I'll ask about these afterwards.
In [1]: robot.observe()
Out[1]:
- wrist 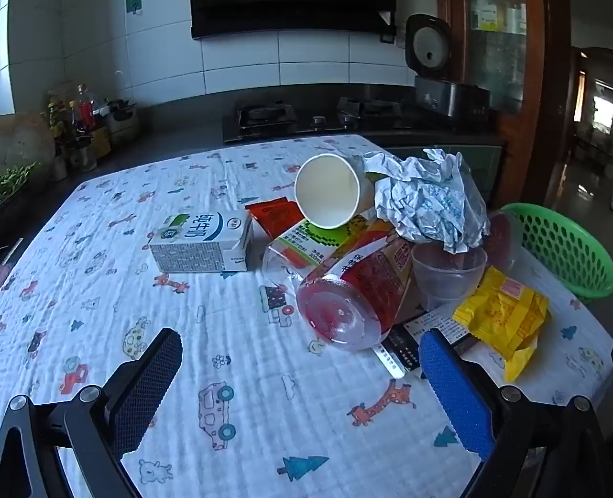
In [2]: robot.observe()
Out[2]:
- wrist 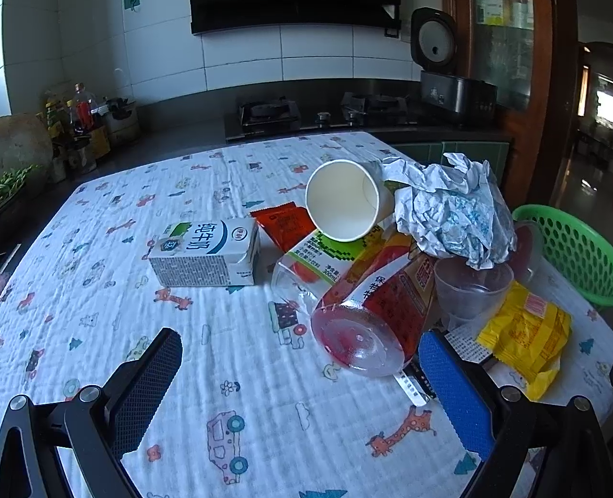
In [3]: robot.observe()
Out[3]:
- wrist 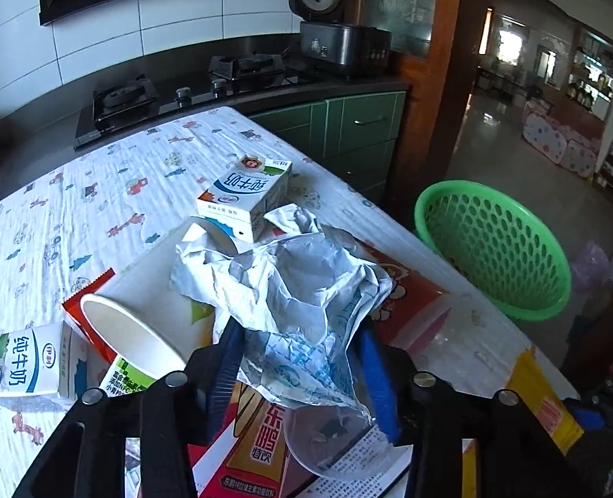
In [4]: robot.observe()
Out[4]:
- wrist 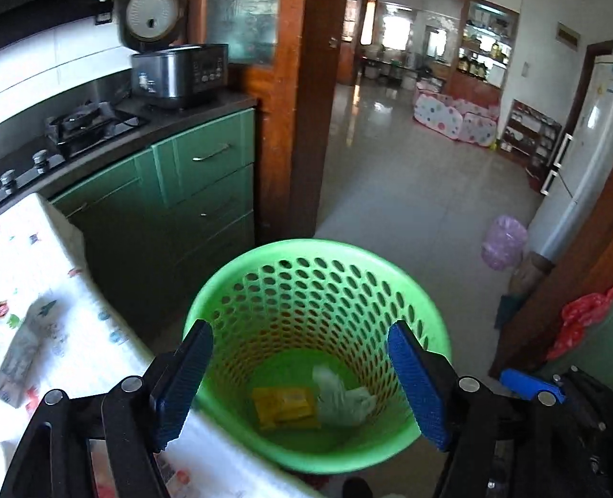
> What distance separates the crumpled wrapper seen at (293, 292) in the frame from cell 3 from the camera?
101 millimeters
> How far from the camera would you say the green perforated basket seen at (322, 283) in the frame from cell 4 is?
405 millimeters
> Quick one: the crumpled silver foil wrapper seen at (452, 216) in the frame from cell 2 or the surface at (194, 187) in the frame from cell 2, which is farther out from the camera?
the surface at (194, 187) in the frame from cell 2
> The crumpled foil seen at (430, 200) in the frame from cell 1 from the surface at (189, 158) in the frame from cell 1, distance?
614 millimeters
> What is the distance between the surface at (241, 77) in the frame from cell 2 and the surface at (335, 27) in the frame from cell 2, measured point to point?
470 millimeters
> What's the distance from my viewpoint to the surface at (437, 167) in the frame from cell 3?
1217 millimeters
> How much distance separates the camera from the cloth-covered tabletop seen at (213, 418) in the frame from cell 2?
177 millimeters
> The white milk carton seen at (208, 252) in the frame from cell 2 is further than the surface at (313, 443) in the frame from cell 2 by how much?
101 millimeters
